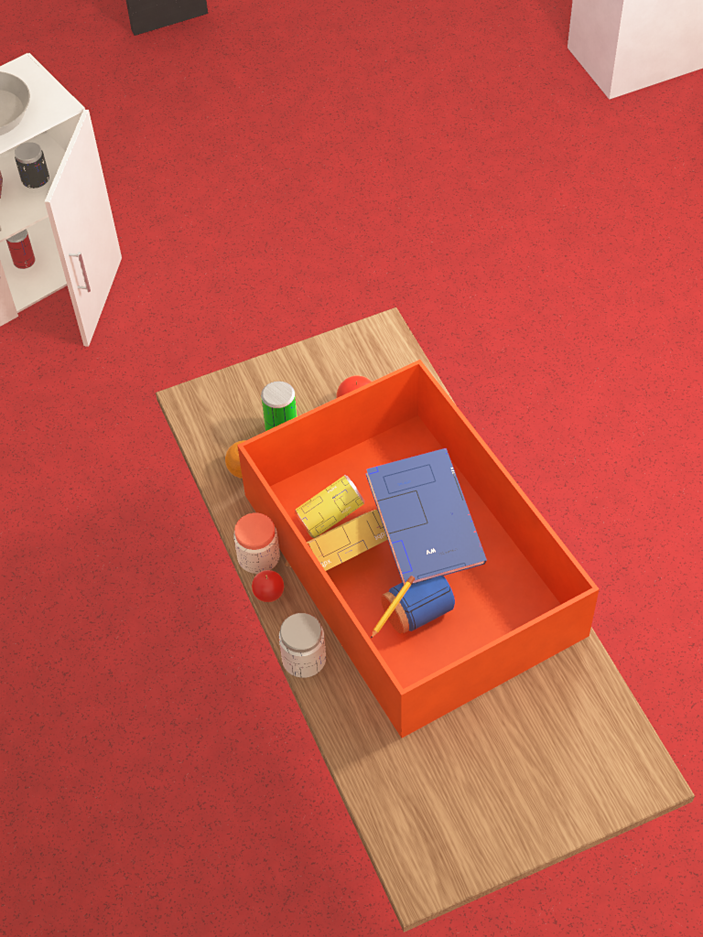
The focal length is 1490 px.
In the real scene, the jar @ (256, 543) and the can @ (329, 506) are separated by 15 centimeters, point to point.
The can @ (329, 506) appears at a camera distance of 279 centimeters.
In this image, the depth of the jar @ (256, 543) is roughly 275 centimeters.
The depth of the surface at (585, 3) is 473 centimeters.
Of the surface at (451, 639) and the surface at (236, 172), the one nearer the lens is the surface at (451, 639).
